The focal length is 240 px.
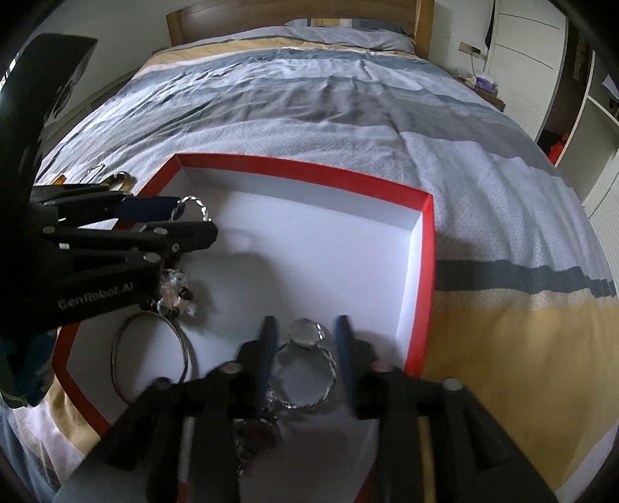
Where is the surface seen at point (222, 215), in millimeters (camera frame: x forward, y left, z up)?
(175, 65, 35)

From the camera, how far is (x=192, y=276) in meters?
0.15

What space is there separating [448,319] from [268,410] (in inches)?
4.50

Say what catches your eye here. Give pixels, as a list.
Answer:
- plain silver bangle [154, 352]
- clear stone [305, 332]

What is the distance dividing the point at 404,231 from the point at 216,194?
0.502 ft

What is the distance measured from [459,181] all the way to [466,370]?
0.560ft

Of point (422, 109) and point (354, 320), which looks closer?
point (354, 320)

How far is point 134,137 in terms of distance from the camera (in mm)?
294

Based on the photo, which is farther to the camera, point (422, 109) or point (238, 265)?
point (422, 109)

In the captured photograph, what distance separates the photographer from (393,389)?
64 millimetres

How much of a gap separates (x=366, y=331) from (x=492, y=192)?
0.628ft

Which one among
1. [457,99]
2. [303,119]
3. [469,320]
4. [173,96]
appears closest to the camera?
[469,320]

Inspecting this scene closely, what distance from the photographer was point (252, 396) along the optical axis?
6.7 cm

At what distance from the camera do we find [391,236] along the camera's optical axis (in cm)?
15.6

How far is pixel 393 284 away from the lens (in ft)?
0.46

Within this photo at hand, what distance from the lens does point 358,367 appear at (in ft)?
0.26

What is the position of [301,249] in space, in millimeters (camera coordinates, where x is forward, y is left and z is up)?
(156, 3, 7)

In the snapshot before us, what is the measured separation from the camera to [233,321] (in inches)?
5.27
